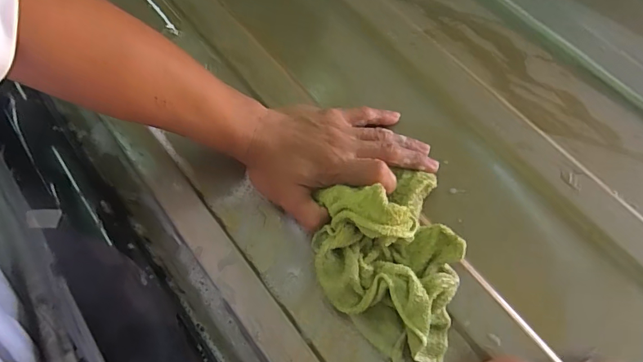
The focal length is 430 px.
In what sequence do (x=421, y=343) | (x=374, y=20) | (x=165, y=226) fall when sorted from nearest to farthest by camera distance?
(x=421, y=343) → (x=165, y=226) → (x=374, y=20)

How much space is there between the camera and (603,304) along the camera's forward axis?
36.5 centimetres

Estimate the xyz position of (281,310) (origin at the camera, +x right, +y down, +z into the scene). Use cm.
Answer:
(-3.5, 11.2, 36.3)

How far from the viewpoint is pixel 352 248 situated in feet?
1.17

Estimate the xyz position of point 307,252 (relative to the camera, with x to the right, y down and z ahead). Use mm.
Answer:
(-13, 66, 387)

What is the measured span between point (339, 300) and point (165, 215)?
19.3cm

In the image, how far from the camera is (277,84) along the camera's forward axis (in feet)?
1.55

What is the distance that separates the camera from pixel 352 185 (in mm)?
380

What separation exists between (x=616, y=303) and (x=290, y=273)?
28.1 cm

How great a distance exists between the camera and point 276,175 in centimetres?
38.8

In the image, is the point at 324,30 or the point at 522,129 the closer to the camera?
the point at 522,129

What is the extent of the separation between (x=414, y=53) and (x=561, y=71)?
0.525 feet

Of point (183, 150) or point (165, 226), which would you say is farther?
point (183, 150)

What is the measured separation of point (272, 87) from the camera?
475 mm

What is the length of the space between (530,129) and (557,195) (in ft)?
0.25

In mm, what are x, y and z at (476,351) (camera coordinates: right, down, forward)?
(126, 140, 347)

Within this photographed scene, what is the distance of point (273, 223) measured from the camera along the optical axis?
403mm

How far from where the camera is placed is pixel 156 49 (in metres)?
0.35

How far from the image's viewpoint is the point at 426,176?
39.7 centimetres

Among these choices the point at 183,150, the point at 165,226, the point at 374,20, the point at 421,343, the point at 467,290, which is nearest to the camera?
the point at 421,343

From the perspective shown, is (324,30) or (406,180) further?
(324,30)

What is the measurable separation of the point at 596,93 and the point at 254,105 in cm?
36.2

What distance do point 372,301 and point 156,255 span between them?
0.21 m
